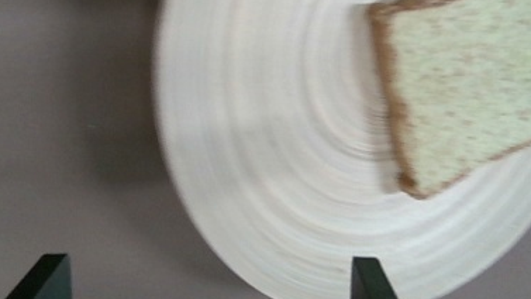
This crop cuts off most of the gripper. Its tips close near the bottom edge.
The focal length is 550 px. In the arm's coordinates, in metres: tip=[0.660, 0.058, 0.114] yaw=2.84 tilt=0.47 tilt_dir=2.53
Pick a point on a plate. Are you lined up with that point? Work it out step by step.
Plate: at (296, 55)
Spot straight below the gripper: (117, 167)
Gap right in the picture ≈ 0.093 m
Gap up in the picture ≈ 0.050 m
Picture right, in the arm's axes = (cos(yaw), sin(yaw)) = (cos(2.84), sin(2.84)) = (-0.955, 0.297)
Picture up, in the arm's axes = (-sin(yaw), cos(yaw)) = (-0.297, -0.955)
Move = gap right * picture right + gap up * picture up = 0.093 * (-0.955, 0.297) + 0.050 * (-0.297, -0.955) = (-0.104, -0.020) m
New position = tip + move = (0.660, 0.058) + (-0.104, -0.020) = (0.556, 0.038) m
Distance to move = sqrt((-0.104)^2 + (-0.020)^2) = 0.106 m
Lined up (within 0.02 m)? 0.106 >= 0.02, so no
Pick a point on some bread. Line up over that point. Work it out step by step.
Bread: at (489, 75)
Spot straight below the gripper: (117, 167)
Gap right in the picture ≈ 0.212 m
Gap up in the picture ≈ 0.030 m
Picture right, in the arm's axes = (cos(yaw), sin(yaw)) = (cos(2.84), sin(2.84)) = (-0.955, 0.297)
Picture up, in the arm's axes = (-sin(yaw), cos(yaw)) = (-0.297, -0.955)
Move = gap right * picture right + gap up * picture up = 0.212 * (-0.955, 0.297) + 0.030 * (-0.297, -0.955) = (-0.211, 0.034) m
New position = tip + move = (0.660, 0.058) + (-0.211, 0.034) = (0.449, 0.092) m
Distance to move = sqrt((-0.211)^2 + 0.034^2) = 0.214 m
Lined up to begin with (within 0.02 m)? 0.214 >= 0.02, so no
